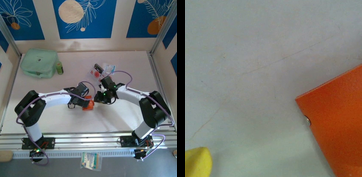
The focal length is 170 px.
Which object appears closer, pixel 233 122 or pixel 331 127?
pixel 331 127

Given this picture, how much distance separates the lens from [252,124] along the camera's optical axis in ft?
0.346

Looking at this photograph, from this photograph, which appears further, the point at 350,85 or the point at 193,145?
the point at 193,145

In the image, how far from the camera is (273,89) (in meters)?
0.103

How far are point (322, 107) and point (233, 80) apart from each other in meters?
0.055

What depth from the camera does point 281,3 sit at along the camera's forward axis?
3.93 inches

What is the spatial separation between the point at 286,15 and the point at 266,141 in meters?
0.077

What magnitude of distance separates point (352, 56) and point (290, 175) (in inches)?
3.22

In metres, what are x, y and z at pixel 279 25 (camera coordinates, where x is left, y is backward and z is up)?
(-0.004, -0.101, 0.038)

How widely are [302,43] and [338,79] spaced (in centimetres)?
3.1

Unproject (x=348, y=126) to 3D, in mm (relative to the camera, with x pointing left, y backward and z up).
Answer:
(-40, -85, -20)

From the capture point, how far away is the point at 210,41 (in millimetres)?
107

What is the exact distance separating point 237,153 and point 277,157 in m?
0.025

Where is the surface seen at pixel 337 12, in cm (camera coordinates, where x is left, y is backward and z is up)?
(-3.7, -9.5, 4.4)

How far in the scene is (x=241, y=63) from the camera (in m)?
0.105

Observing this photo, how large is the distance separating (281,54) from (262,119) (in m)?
0.041

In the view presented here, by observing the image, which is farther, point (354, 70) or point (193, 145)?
point (193, 145)

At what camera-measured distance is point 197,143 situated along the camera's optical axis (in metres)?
0.112

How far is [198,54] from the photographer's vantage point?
0.358 ft

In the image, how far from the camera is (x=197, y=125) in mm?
111

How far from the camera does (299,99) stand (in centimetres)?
9.1
